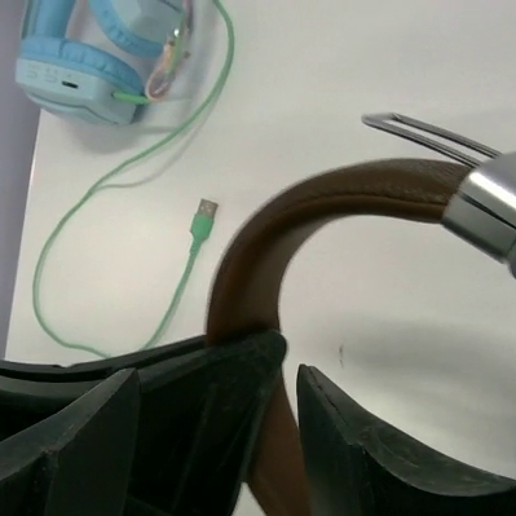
[request] left or right of the jaws: the brown headband
[reply] right
[request] What depth would a depth sensor at the camera report for the brown headband in metres? Roughly is fine. Digits only.
[reply] 0.11
[request] What's the sideways correction so the jaws line up with the headphones in metres? Roughly is fine. Digits only. Count right as positive.
[reply] -0.12
